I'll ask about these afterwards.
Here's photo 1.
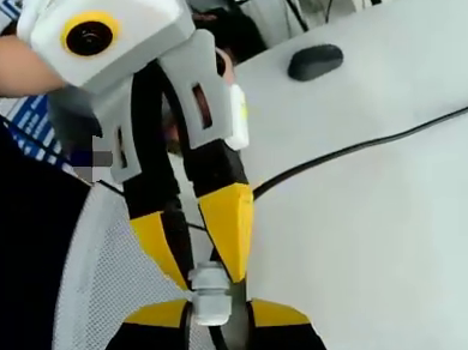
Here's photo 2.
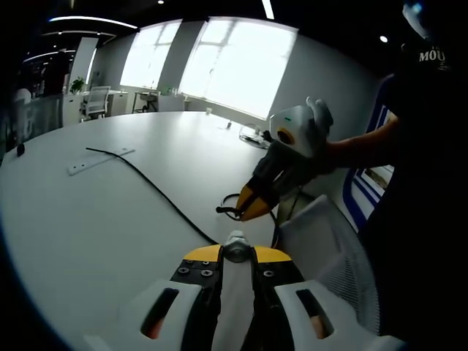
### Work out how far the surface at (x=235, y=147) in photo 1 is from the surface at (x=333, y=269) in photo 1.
6.9 inches

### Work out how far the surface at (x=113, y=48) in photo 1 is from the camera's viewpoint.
3.8 inches

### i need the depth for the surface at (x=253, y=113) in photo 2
95.8 inches

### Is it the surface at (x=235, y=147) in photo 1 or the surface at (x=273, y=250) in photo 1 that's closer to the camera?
The surface at (x=235, y=147) in photo 1

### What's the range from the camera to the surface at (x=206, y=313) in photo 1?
4.3 inches

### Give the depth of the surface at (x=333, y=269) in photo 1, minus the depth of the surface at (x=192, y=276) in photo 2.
6.2 inches

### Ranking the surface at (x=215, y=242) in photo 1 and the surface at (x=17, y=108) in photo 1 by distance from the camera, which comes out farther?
The surface at (x=17, y=108) in photo 1

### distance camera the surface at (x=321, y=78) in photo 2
69.6 inches

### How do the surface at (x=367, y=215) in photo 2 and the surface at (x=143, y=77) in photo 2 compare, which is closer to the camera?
The surface at (x=367, y=215) in photo 2

